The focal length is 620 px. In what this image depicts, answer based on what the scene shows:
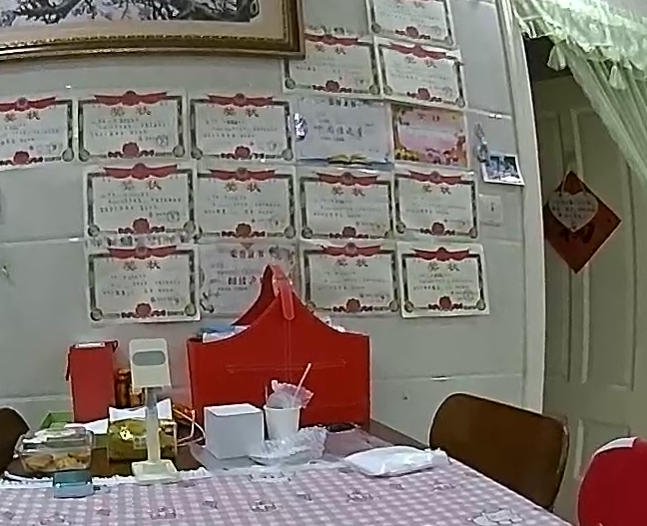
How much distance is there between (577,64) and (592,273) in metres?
0.931

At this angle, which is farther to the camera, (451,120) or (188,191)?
(451,120)

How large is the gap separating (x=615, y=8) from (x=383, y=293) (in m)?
1.534

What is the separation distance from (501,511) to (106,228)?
1.118 m

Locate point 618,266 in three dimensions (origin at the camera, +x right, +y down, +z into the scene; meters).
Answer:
(1.235, -0.045, 2.380)

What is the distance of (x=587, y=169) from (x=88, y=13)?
6.588ft

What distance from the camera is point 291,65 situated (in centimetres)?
163.6

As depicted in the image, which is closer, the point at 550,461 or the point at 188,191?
the point at 550,461

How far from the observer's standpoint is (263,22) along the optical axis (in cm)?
160.6

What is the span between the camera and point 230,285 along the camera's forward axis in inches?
60.90

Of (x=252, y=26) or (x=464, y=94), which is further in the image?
(x=464, y=94)

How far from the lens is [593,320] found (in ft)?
8.078

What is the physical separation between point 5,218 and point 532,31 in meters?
1.691

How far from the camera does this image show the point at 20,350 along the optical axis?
137.7 centimetres

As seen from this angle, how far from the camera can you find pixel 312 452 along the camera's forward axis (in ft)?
3.454

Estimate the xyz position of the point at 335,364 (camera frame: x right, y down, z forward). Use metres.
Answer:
(0.029, 0.230, 1.395)

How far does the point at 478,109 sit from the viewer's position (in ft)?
5.924

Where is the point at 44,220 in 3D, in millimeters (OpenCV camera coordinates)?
(-676, -128, 1418)

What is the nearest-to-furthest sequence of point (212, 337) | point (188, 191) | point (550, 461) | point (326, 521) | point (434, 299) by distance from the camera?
point (326, 521)
point (550, 461)
point (212, 337)
point (188, 191)
point (434, 299)

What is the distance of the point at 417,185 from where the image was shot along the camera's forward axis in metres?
1.723

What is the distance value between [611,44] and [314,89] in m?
1.189

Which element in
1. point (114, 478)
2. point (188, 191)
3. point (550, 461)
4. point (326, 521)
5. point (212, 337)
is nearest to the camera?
point (326, 521)

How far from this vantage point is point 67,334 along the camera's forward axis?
1.416m
